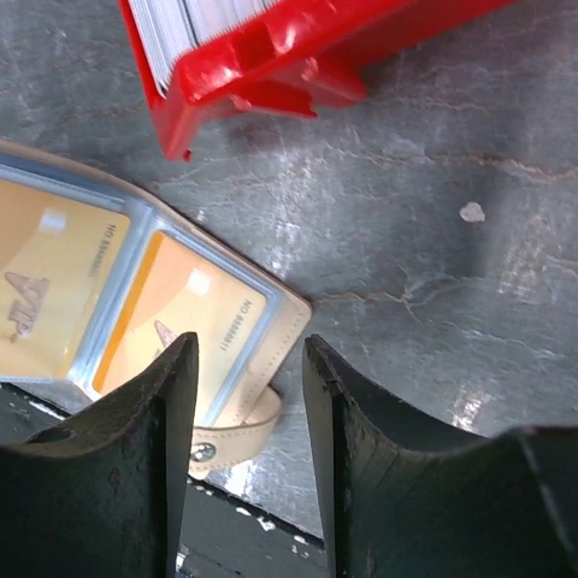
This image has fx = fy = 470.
<question>What is the current distance between the fingertips and the red tray at (290, 60)?
A: 3.5 inches
B: 2.3 inches</question>
<answer>A</answer>
<question>You're trying to reach the yellow card at (39, 249). Move left or right?
A: left
B: right</question>
<answer>A</answer>
<question>What is the current distance between the fingertips and the card holder at (71, 276)?
A: 3.3 inches
B: 2.1 inches</question>
<answer>A</answer>
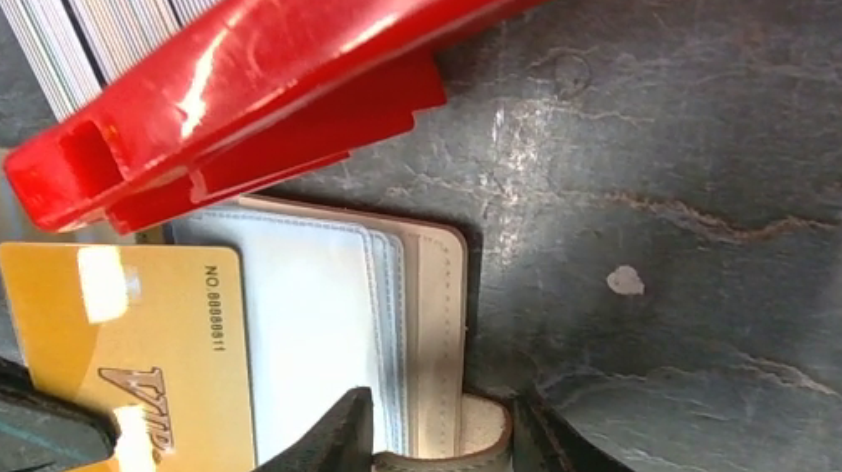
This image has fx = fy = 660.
<question>What is the current distance between the fingertips and the yellow card at (131, 330)?
A: 8.2 inches
B: 13.2 inches
C: 3.1 inches
D: 5.1 inches</question>
<answer>C</answer>
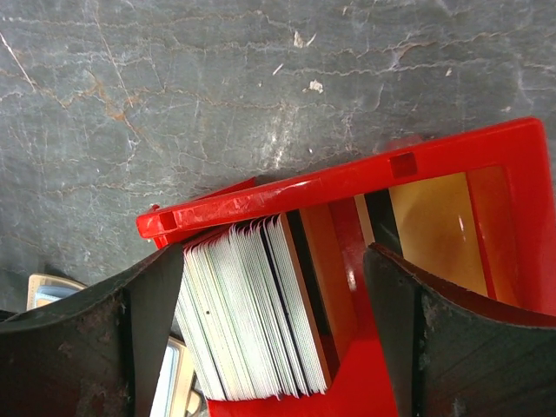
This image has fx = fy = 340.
<question>What is the current distance between the fingertips and the red tray at (512, 147)?
A: 1.5 inches
B: 2.3 inches
C: 3.7 inches
D: 5.9 inches</question>
<answer>C</answer>
